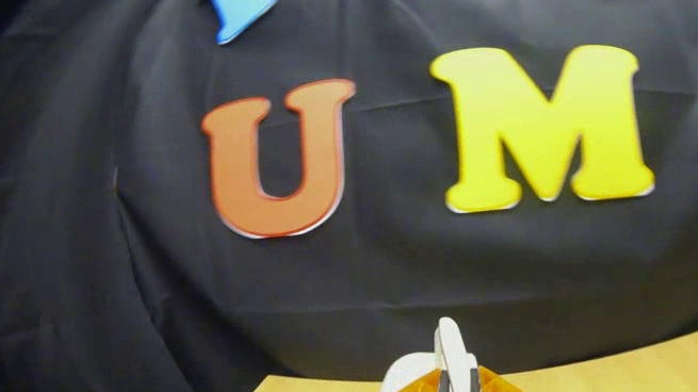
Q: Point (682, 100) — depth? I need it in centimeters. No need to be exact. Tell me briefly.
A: It's about 34 cm away.
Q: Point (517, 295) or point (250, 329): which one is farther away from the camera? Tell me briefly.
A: Point (250, 329).
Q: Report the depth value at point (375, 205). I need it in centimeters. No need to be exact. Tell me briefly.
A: 51 cm or so.
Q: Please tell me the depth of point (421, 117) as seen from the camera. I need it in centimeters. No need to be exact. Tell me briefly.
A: The depth is 49 cm.
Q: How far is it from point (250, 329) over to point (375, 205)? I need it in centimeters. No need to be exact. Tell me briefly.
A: Close to 36 cm.
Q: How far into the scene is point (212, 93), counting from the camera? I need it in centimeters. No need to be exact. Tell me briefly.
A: Maybe 61 cm.
